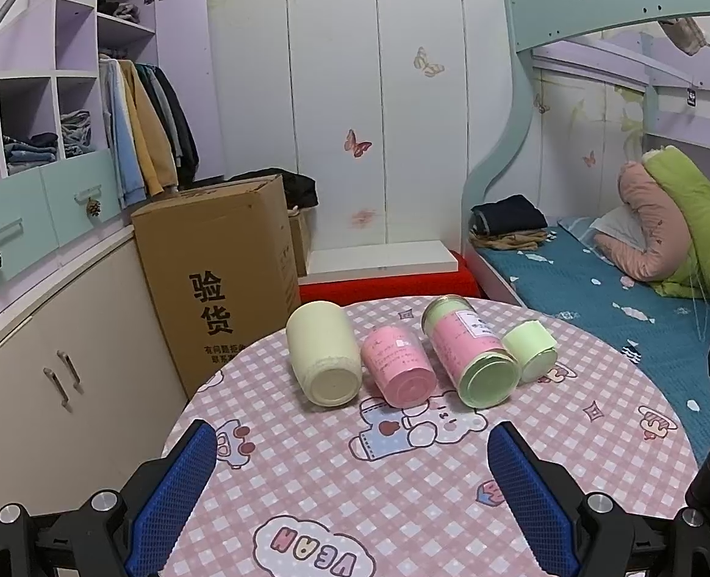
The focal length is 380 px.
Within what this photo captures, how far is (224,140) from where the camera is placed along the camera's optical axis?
5.140 ft

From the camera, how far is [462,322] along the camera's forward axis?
386 mm

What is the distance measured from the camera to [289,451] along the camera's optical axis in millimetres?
327

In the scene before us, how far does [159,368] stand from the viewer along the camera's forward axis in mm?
1127

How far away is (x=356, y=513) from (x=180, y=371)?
117.3 centimetres

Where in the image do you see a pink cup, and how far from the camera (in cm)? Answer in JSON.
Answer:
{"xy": [398, 371], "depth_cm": 34.9}

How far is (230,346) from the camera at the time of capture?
1.192 meters

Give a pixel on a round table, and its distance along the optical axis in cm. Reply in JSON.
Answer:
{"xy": [365, 516], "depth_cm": 25.7}

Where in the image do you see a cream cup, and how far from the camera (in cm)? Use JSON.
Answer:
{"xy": [323, 355], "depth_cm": 36.1}

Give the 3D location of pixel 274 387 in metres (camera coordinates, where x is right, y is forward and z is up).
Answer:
(-0.093, 0.418, -0.114)

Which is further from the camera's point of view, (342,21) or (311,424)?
(342,21)

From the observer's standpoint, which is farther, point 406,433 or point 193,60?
point 193,60

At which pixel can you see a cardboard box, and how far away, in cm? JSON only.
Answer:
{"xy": [215, 284], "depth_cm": 109.7}

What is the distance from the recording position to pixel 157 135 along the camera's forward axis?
45.35 inches

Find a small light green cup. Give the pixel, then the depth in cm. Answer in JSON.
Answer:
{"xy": [530, 351], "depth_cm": 36.2}

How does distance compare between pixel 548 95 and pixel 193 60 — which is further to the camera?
pixel 548 95

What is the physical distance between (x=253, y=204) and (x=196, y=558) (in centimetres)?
90.9

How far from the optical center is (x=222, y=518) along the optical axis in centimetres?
25.6

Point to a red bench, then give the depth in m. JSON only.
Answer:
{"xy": [389, 284], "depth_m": 1.508}

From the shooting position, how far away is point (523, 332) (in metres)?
0.378

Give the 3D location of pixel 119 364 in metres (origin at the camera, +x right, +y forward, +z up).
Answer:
(-0.673, 0.901, -0.202)

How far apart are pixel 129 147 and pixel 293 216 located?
673mm

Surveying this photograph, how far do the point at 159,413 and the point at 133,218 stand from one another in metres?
0.641
